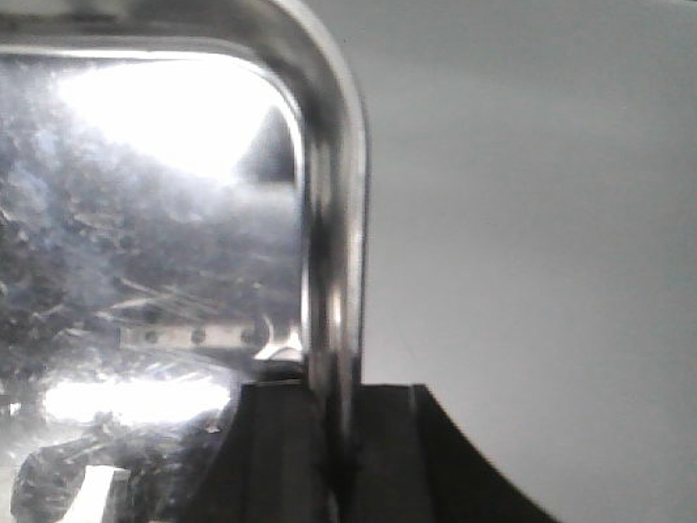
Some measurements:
camera to the tray at (102,222) distance pls

approximately 4.9 in

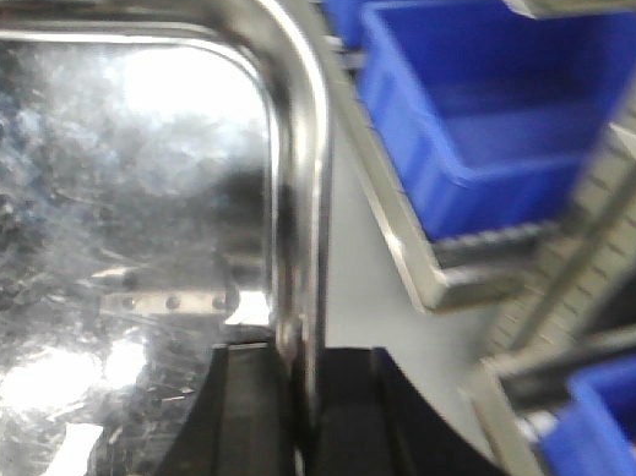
camera to pixel (608,261) distance pls

approximately 30.4 in

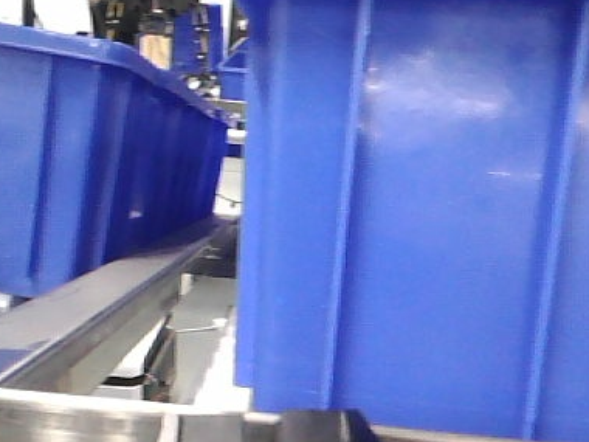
camera to pixel (555,87) distance pls

approximately 9.5 in

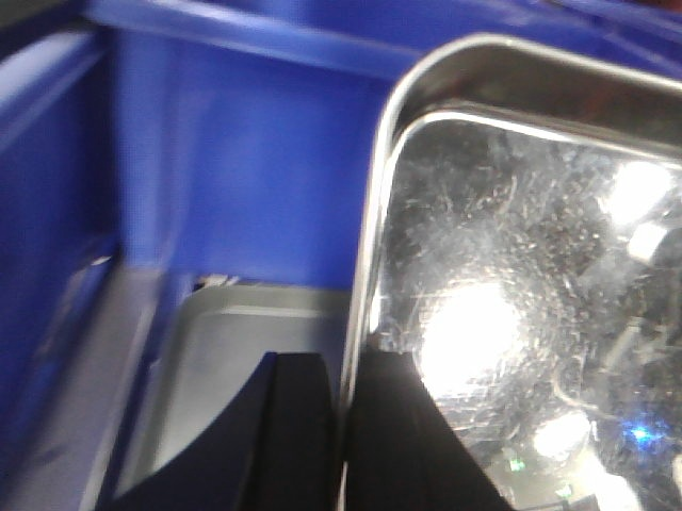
camera to the blue bin at (236,160) distance pls

approximately 12.3 in

